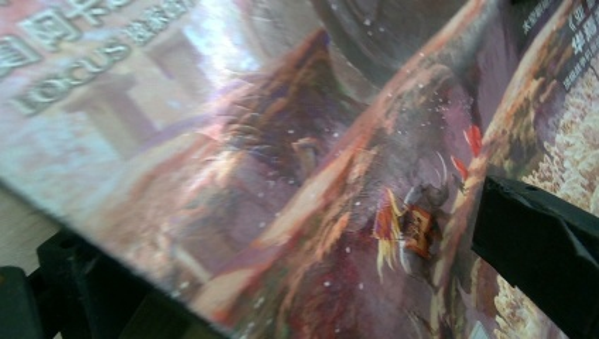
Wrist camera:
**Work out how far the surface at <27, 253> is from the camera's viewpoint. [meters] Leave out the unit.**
0.082

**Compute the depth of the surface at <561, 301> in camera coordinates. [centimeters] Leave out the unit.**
6.4

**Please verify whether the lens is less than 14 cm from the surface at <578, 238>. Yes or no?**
yes

